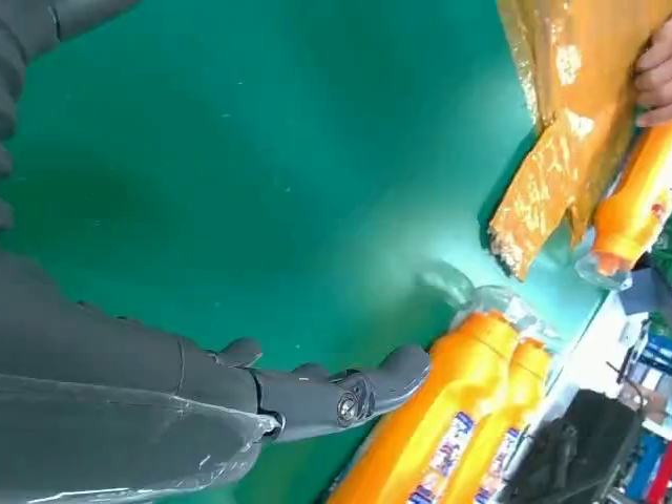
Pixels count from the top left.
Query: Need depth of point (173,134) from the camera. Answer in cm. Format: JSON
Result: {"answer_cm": 19.8}
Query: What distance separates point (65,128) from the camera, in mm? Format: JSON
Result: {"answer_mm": 168}
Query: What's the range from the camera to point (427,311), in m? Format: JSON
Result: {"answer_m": 0.398}
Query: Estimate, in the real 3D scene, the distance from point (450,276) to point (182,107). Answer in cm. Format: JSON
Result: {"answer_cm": 28.2}
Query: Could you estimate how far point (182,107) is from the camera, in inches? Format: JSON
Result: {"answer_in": 7.7}
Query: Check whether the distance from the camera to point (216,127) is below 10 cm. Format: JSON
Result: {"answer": false}
